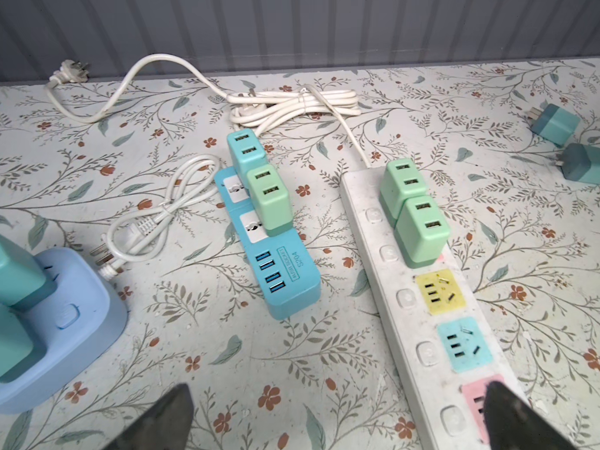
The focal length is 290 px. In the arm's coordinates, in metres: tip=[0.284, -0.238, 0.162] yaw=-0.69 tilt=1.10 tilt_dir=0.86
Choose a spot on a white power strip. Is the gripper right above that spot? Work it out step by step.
White power strip: at (416, 288)
Going straight down, the gripper lands at: (324, 435)
Offset right in the picture ≈ 0.076 m
Offset up in the picture ≈ 0.096 m
Picture right, in the arm's axes = (cos(yaw), sin(yaw)) = (cos(-0.69), sin(-0.69)) = (0.771, -0.637)
Picture up, in the arm's axes = (-sin(yaw), cos(yaw)) = (0.637, 0.771)
Move = offset right * picture right + offset up * picture up = 0.076 * (0.771, -0.637) + 0.096 * (0.637, 0.771) = (0.120, 0.026) m
Goal = tip + move = (0.284, -0.238) + (0.120, 0.026) = (0.404, -0.212) m
Length of the move = sqrt(0.120^2 + 0.026^2) = 0.123 m
Lined up (within 0.02 m)? 0.123 >= 0.02, so no
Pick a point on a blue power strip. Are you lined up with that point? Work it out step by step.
Blue power strip: at (270, 242)
Going straight down, the gripper lands at: (324, 435)
Offset right in the picture ≈ -0.052 m
Offset up in the picture ≈ 0.136 m
Picture right, in the arm's axes = (cos(yaw), sin(yaw)) = (cos(-0.69), sin(-0.69)) = (0.771, -0.637)
Picture up, in the arm's axes = (-sin(yaw), cos(yaw)) = (0.637, 0.771)
Move = offset right * picture right + offset up * picture up = -0.052 * (0.771, -0.637) + 0.136 * (0.637, 0.771) = (0.047, 0.138) m
Goal = tip + move = (0.284, -0.238) + (0.047, 0.138) = (0.331, -0.100) m
Length of the move = sqrt(0.047^2 + 0.138^2) = 0.146 m
Lined up (within 0.02 m)? 0.146 >= 0.02, so no
